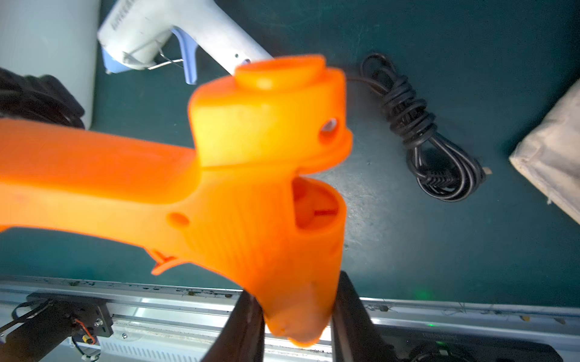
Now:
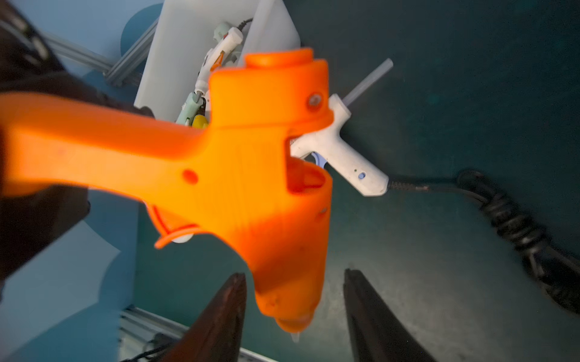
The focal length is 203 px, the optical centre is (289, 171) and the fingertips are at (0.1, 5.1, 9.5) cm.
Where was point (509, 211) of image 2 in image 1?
[406, 101]
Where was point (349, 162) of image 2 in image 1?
[227, 42]
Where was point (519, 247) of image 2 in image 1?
[407, 140]
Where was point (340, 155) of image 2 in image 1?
[213, 30]
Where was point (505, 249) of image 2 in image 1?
[394, 142]
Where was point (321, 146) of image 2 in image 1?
[183, 15]
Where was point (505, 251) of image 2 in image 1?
[393, 144]
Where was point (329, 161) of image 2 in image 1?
[199, 42]
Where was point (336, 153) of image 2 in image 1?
[207, 26]
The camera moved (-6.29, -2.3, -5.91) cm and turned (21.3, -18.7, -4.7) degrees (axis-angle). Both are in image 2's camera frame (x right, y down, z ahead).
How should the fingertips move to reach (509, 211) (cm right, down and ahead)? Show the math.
Match in image 1: (406, 101)
Lens distortion: small, but non-square pixels can throw off triangulation
Depth by eye ~ 20.1 cm
Right of the camera ~ 21.8 cm
Down from the camera ~ 3.8 cm
Offset = (right, down, depth) - fingertips = (21.8, 3.8, 20.1) - (0.1, 5.1, 9.5) = (21.7, -1.3, 10.6) cm
If I closed now, would that point be between the fingertips? no
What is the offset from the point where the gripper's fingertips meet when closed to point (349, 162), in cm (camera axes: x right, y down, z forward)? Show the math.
Match in image 1: (227, 42)
Lens distortion: small
Corrected for the turn = (227, 42) rotated by (-21.3, 18.7, 4.7) degrees = (305, 133)
Parallax in x = 305 - 349 = -44 px
Pixels from centre = 305 - 289 = 16 px
Depth = (focal length * move right - pixels from centre * move ahead) / parallax = (203 * (-6.29) - 16 * (-5.91)) / (-44) = (-1276.87 - (-94.56)) / (-44) = -1182.31 / (-44) = 26.9 cm
Right of the camera = (x - centre x) * depth / focal length = (349 - 289) * 26.9 / 203 = 8.0 cm
Down from the camera = (y - centre y) * depth / focal length = (162 - 171) * 26.9 / 203 = -1.2 cm
Offset = (right, down, depth) - fingertips = (8.0, -1.2, 26.9) - (0.1, 5.1, 9.5) = (7.9, -6.3, 17.4) cm
If I closed now, would that point be between the fingertips? no
